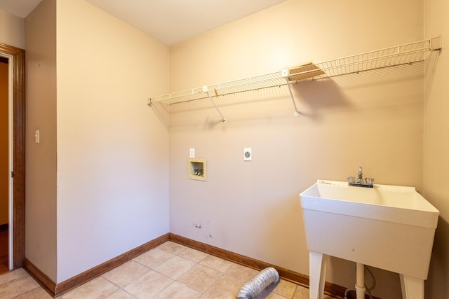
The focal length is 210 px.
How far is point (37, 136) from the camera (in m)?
1.832
